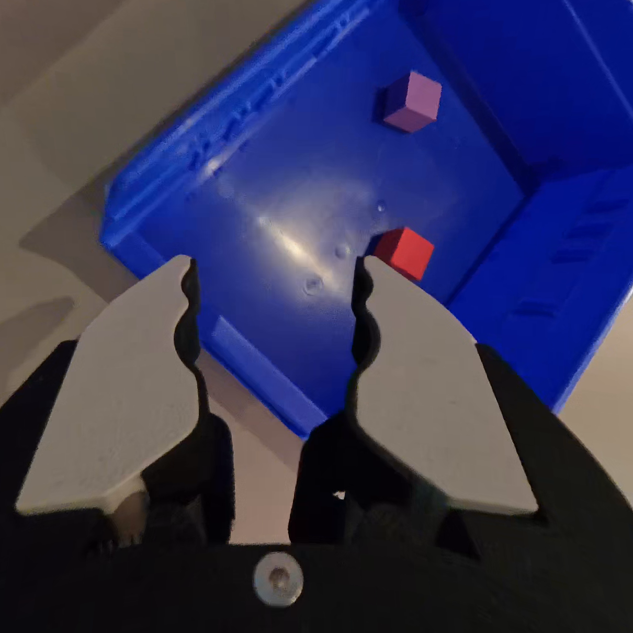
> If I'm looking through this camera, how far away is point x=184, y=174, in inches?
8.8
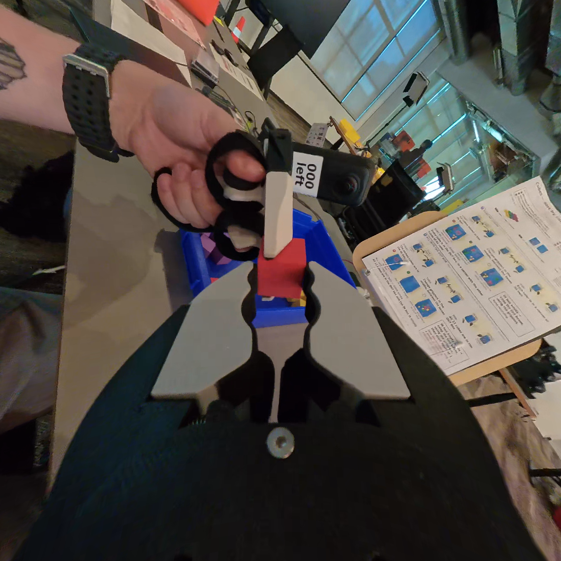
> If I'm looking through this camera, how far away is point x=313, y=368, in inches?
2.8
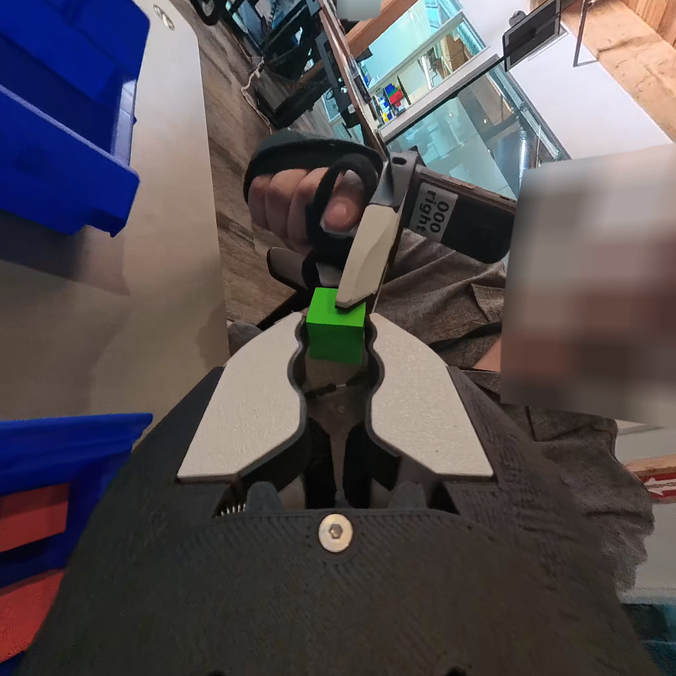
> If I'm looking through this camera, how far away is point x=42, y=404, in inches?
7.3
